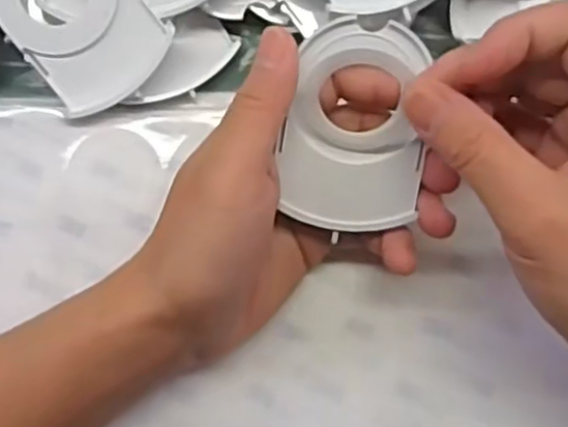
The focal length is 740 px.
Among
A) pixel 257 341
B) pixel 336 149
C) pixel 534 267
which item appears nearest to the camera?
pixel 534 267

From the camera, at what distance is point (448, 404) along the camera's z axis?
12.00 inches

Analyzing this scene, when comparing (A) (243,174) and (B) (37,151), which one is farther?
(B) (37,151)

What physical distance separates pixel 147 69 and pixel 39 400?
0.14 metres

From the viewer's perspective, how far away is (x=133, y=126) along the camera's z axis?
311 mm

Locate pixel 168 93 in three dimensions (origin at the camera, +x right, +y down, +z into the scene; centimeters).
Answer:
(-5.0, -5.2, 31.9)

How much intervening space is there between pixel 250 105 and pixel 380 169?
0.188 feet

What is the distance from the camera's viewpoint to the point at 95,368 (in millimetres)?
256

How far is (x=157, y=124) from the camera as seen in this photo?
0.31m

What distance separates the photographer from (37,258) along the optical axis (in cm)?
31.0

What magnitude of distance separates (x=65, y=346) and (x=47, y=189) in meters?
0.08

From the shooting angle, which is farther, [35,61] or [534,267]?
[35,61]

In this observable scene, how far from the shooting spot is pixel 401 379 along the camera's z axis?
0.30 meters

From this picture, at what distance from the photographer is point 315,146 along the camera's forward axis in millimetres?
272

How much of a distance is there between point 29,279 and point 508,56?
8.14 inches

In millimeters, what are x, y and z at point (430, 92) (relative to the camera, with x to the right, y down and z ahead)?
(48, -40, 246)

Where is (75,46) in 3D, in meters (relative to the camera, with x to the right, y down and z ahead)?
(-0.090, -0.072, 0.312)

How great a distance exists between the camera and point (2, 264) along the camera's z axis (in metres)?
0.31

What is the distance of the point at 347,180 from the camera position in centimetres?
27.8

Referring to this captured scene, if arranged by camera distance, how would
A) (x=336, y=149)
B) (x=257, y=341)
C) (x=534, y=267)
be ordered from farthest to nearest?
(x=257, y=341)
(x=336, y=149)
(x=534, y=267)

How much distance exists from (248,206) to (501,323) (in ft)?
0.41

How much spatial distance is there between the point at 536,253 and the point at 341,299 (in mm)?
96

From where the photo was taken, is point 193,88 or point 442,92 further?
point 193,88
